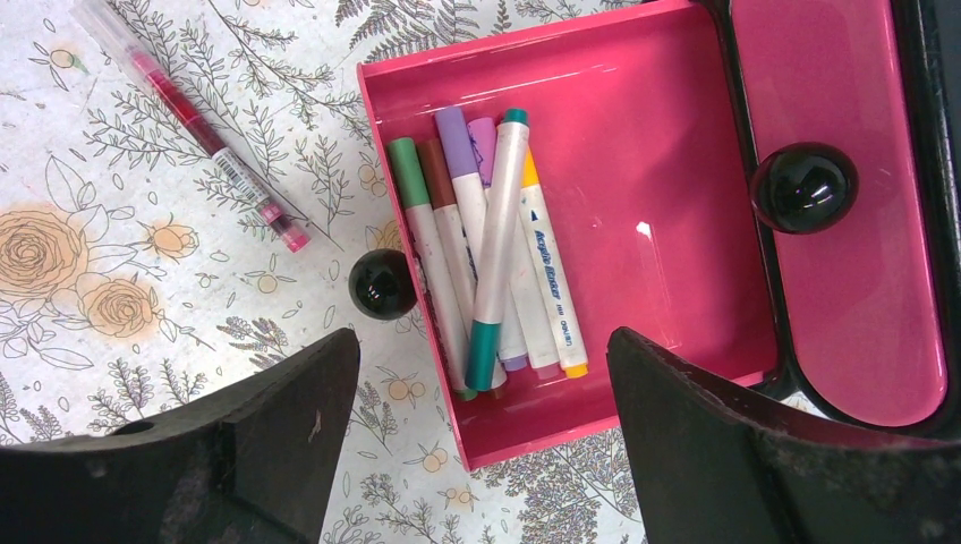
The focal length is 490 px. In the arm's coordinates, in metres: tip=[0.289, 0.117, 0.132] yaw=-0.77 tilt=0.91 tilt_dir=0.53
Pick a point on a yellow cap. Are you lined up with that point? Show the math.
Yellow cap: at (578, 371)
Spot straight below the gripper: (432, 318)
Offset right in the image ≈ 0.069 m
Offset up in the image ≈ -0.028 m
Image right, in the arm's axes = (cos(yaw), sin(yaw)) = (cos(-0.77), sin(-0.77)) = (0.718, -0.696)
Image up, in the arm's axes = (-sin(yaw), cos(yaw)) = (0.696, 0.718)
Move = offset right × image right + offset up × image up = 0.069 × (0.718, -0.696) + (-0.028) × (0.696, 0.718) = (0.030, -0.068) m
New position = tip + move = (0.289, 0.117) + (0.030, -0.068) = (0.319, 0.049) m
Distance to move = √(0.030² + (-0.068)²) = 0.074 m
Lined up (within 0.02 m)? 0.074 ≥ 0.02, so no
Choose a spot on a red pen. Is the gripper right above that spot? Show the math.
Red pen: at (202, 130)
Spot straight below the gripper: (432, 318)
Offset right in the image ≈ -0.100 m
Offset up in the image ≈ 0.087 m
Image right, in the arm's axes = (cos(yaw), sin(yaw)) = (cos(-0.77), sin(-0.77)) = (0.718, -0.696)
Image up, in the arm's axes = (-sin(yaw), cos(yaw)) = (0.696, 0.718)
Move = offset right × image right + offset up × image up = -0.100 × (0.718, -0.696) + 0.087 × (0.696, 0.718) = (-0.011, 0.132) m
New position = tip + move = (0.289, 0.117) + (-0.011, 0.132) = (0.278, 0.249) m
Distance to move = √((-0.011)² + 0.132²) = 0.132 m
Lined up (within 0.02 m)? 0.132 ≥ 0.02, so no
